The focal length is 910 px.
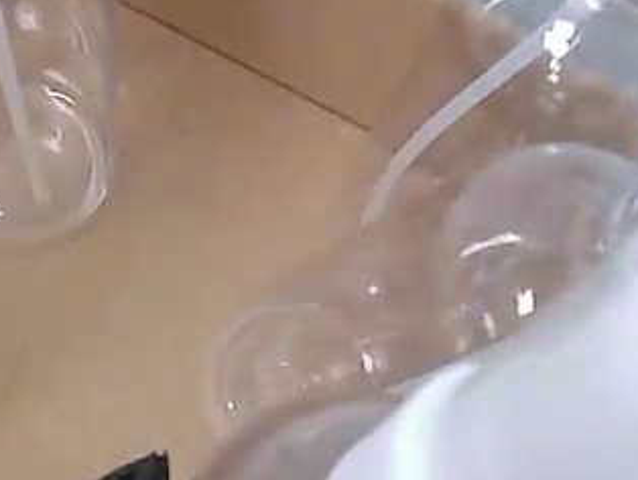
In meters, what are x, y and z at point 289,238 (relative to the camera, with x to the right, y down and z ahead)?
(-0.008, 0.000, 0.261)

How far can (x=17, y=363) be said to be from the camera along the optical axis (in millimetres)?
232

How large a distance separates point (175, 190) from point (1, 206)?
4.8cm

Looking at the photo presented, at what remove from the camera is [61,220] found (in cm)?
24.5

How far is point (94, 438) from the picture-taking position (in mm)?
224

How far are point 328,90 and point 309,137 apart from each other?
0.01 meters

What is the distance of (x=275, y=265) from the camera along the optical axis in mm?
257

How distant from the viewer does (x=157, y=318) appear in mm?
243

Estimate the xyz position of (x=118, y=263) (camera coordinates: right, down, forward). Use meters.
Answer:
(-0.055, 0.006, 0.249)

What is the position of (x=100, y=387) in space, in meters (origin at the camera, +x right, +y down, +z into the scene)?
(-0.056, 0.038, 0.232)

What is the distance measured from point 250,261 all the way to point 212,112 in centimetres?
4.7

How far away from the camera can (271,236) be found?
10.26 inches

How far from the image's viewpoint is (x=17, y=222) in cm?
24.2

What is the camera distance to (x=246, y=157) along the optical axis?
26.9 cm

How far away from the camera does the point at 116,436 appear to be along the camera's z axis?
226mm
